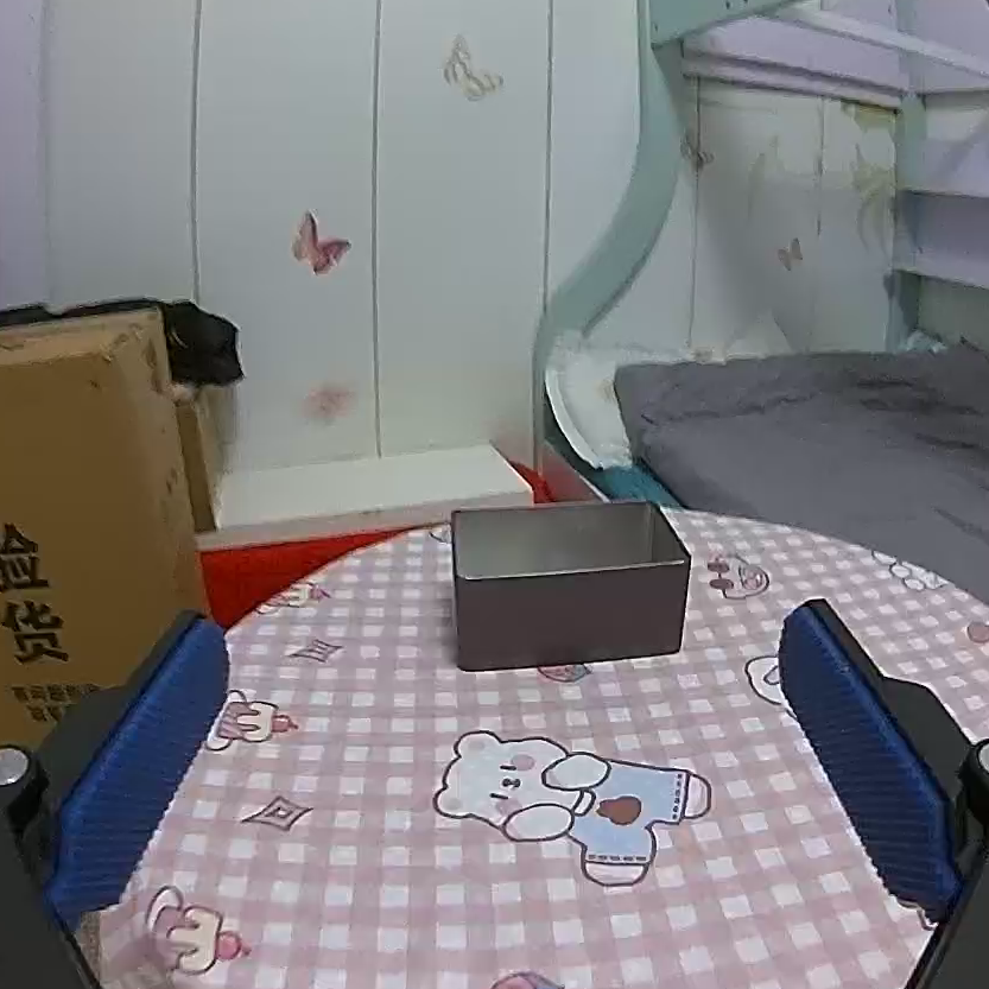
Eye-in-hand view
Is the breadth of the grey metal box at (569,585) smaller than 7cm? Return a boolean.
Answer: false
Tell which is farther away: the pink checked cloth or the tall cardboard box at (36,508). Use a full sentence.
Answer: Measured from the camera, the farther of the pink checked cloth and the tall cardboard box at (36,508) is the tall cardboard box.
